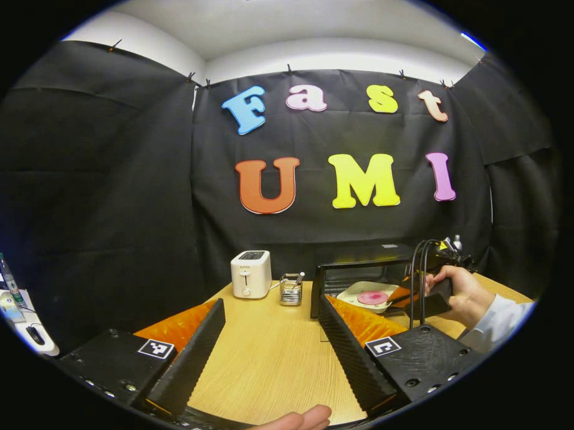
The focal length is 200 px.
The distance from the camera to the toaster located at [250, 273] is 61.0 cm.
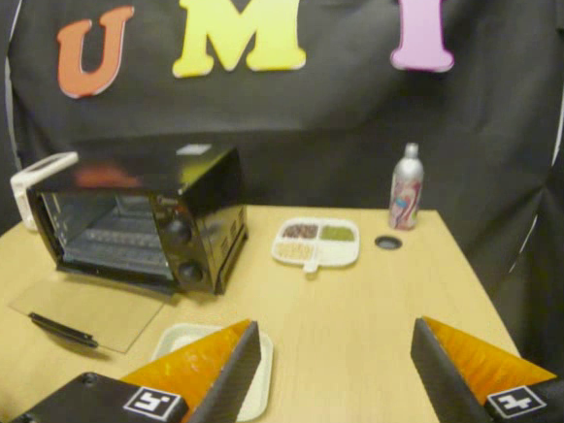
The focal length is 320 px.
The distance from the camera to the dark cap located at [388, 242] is 58.7 cm.
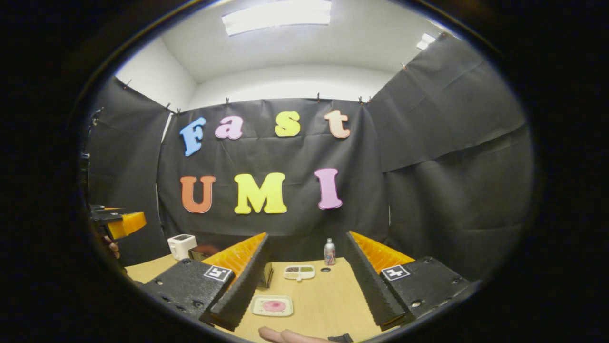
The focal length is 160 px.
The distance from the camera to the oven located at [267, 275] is 53.8 cm.
